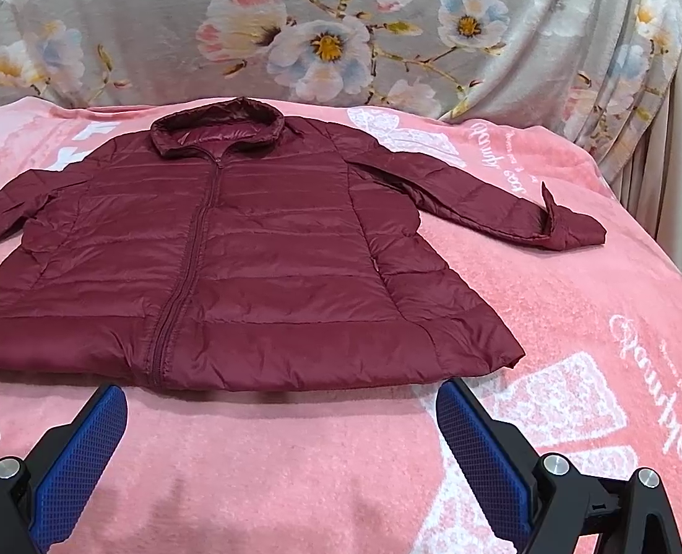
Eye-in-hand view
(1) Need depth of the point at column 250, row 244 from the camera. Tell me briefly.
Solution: Approximately 369 mm.
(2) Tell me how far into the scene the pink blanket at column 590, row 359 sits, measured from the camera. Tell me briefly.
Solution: Roughly 317 mm.
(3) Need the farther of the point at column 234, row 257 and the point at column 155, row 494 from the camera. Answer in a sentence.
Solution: The point at column 234, row 257 is further away.
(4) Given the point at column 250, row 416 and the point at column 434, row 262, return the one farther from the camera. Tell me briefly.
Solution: The point at column 434, row 262.
